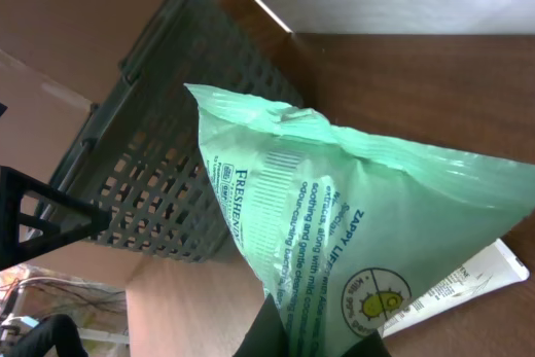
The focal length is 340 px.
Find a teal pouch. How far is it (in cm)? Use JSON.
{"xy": [362, 211], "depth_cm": 7.2}
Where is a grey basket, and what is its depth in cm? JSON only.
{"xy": [130, 169], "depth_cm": 44.1}
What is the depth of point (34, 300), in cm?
204.4
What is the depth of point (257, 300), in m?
0.497
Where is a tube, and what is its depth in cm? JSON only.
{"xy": [493, 269], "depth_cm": 27.7}
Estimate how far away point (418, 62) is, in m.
0.488
